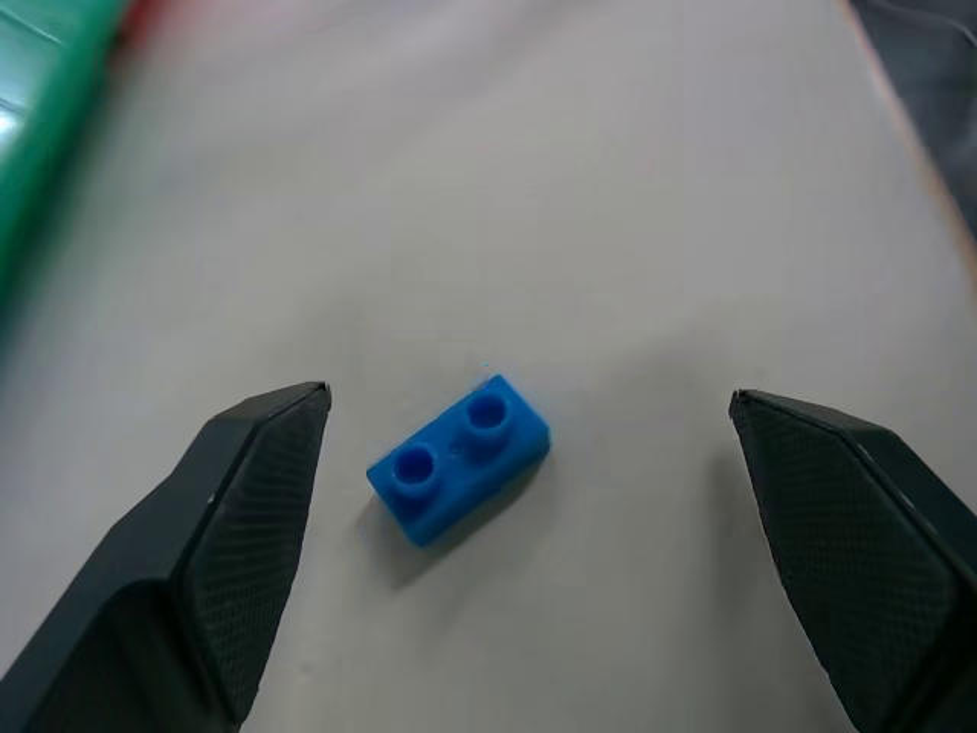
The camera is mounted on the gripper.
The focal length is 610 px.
* **required jaw opening for the blue block (centimeters):** 1.7
* **length (the blue block) (centimeters):** 3.0
